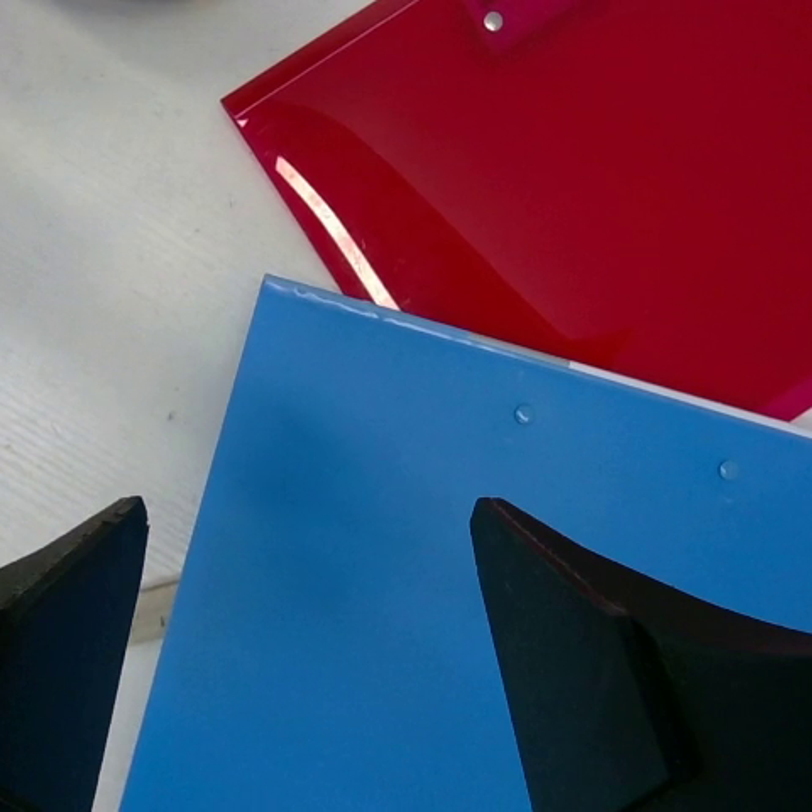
Query: If you listed the objects in the order a Hebrew reader scans a line, which comes first, the red folder @ 579,188 or the blue folder @ 444,679?
Result: The red folder
Query: Suppose the frame gets spun around a half turn. Would the red folder @ 579,188 then be to the left or right of the blue folder @ 444,679?
Result: Left
